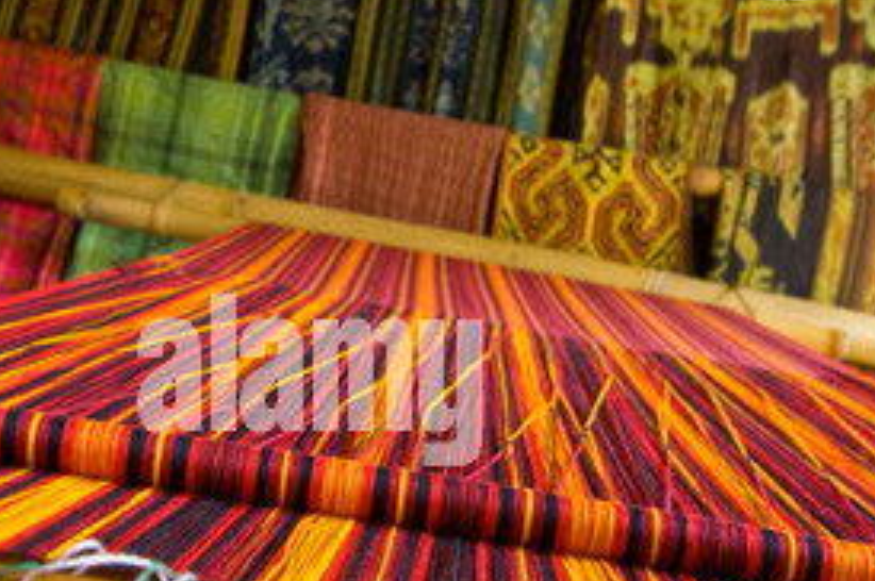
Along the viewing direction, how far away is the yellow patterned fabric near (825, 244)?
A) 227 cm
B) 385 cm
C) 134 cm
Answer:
C
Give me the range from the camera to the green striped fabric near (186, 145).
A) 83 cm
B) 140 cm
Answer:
B
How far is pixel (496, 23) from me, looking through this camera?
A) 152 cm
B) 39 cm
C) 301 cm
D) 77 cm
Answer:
A
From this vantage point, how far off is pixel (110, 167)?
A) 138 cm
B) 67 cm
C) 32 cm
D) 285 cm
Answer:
A
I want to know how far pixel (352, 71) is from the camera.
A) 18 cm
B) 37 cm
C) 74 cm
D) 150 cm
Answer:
D
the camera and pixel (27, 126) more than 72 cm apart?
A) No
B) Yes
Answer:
B
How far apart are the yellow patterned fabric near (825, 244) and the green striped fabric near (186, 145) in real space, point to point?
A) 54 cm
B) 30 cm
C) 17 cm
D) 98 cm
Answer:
D
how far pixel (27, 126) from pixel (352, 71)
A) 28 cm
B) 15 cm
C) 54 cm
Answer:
C
